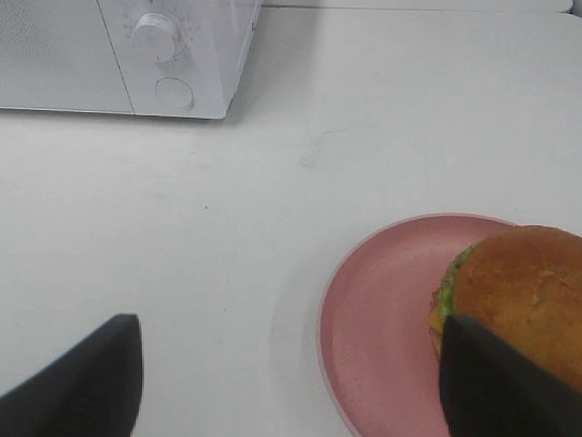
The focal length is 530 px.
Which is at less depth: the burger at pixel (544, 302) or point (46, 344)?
The burger at pixel (544, 302)
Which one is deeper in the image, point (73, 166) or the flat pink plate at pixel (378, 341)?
Point (73, 166)
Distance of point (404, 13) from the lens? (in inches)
26.2 inches
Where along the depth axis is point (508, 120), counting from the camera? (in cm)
52.5 centimetres
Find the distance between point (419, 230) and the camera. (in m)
0.409 metres
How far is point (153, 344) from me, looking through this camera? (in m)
0.381 metres
